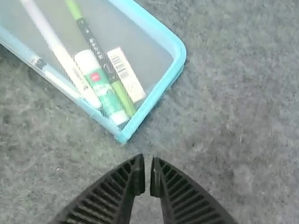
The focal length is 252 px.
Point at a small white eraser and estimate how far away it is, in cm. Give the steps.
Location: (125, 73)
Endpoints: (113, 49), (139, 99)
Size in the image = sqrt((139 - 113)^2 + (99 - 49)^2) = 56 px
True size ≈ 6.3 cm
Distance = focal length * true size / size in the image = 252 * 6.3 / 56 = 28.3 cm
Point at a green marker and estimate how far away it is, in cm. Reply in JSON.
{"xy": [88, 37], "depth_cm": 27.3}
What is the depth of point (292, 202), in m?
0.300
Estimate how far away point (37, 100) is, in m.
0.252
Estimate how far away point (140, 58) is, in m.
0.283
